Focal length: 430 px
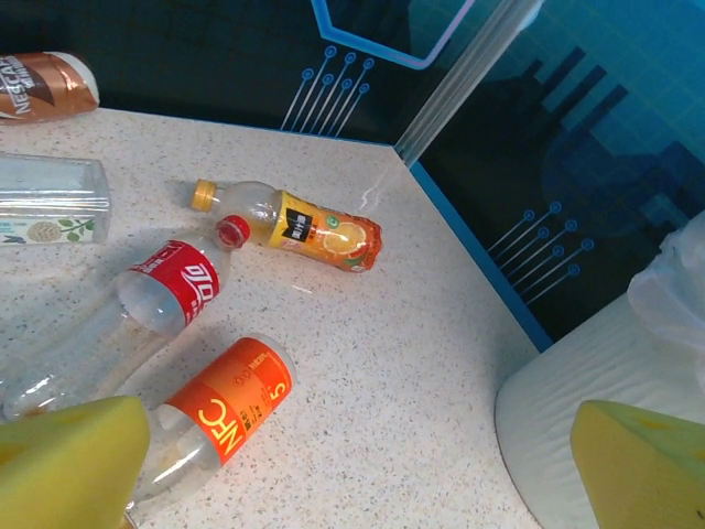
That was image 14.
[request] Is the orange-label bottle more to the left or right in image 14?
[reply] Left.
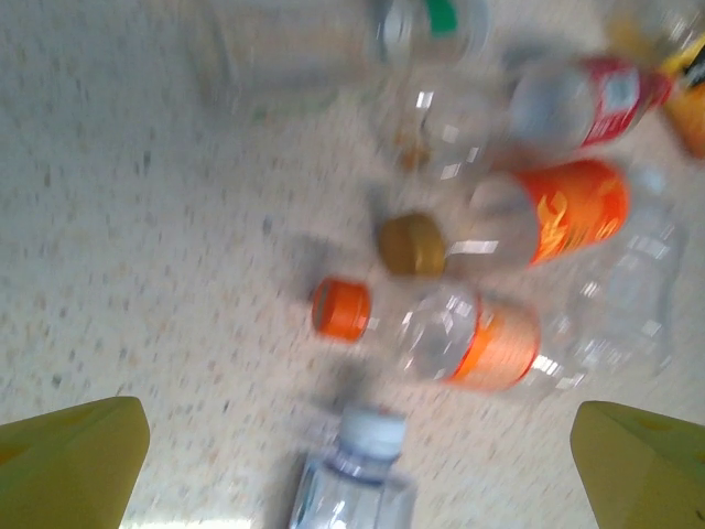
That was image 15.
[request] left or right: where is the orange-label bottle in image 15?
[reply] Right.
